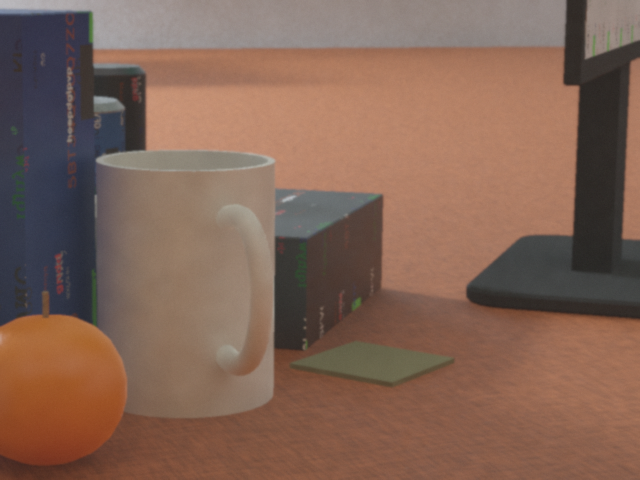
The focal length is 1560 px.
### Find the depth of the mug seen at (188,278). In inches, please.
Roughly 26.3 inches.

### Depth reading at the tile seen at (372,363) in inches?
Maybe 30.2 inches.

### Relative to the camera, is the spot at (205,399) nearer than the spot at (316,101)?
Yes.

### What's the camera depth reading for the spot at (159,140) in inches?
It's about 70.1 inches away.

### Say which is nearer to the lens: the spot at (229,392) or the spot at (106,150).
The spot at (229,392) is nearer.

